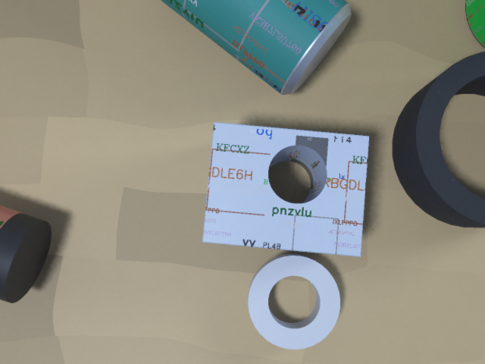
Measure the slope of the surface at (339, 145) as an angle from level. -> 0°
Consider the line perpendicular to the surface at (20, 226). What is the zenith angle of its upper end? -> 52°
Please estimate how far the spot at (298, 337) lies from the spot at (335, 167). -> 4.4 inches
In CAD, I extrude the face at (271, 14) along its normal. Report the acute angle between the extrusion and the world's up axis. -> 17°
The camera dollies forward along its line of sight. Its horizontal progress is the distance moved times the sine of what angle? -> 5°
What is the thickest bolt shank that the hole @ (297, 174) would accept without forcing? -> 1.2 inches
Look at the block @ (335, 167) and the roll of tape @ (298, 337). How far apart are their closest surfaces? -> 0.2 inches
